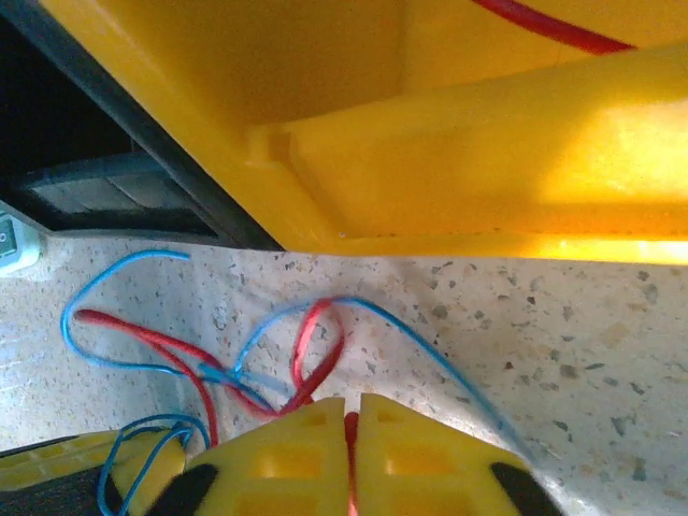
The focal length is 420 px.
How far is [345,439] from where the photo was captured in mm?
71

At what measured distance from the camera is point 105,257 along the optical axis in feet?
0.634

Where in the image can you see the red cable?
(301,344)

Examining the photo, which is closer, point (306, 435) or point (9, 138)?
point (306, 435)

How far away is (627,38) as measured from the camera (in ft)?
0.227

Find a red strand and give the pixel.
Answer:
[548, 26]

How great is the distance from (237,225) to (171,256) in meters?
0.095

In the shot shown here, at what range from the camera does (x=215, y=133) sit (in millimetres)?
56

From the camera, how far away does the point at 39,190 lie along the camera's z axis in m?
0.122

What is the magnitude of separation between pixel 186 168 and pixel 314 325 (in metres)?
0.066

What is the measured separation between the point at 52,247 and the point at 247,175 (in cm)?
22.1

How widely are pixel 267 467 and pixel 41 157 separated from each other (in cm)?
12.6

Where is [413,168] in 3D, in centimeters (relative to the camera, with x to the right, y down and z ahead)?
(0.9, -1.2, 5.3)

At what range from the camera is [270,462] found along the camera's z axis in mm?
72

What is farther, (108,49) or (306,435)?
(306,435)

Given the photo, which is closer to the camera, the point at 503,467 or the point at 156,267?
the point at 503,467

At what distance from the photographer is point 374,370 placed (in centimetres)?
11.2

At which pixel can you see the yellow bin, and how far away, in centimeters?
[484, 161], 4.9 centimeters

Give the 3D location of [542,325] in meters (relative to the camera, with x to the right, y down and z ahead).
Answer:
(0.041, 0.013, 0.086)

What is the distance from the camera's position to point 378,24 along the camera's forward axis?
0.081 m
